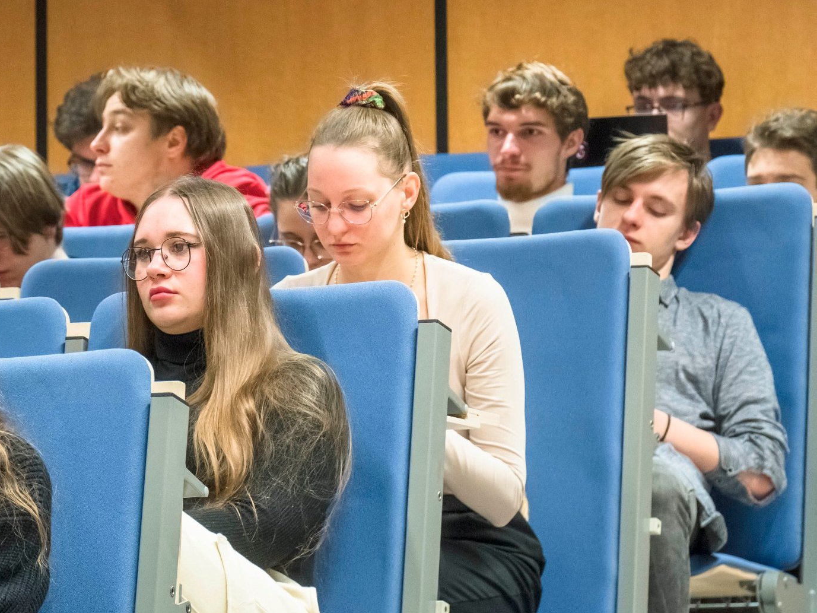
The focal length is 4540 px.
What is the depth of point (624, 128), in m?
8.037
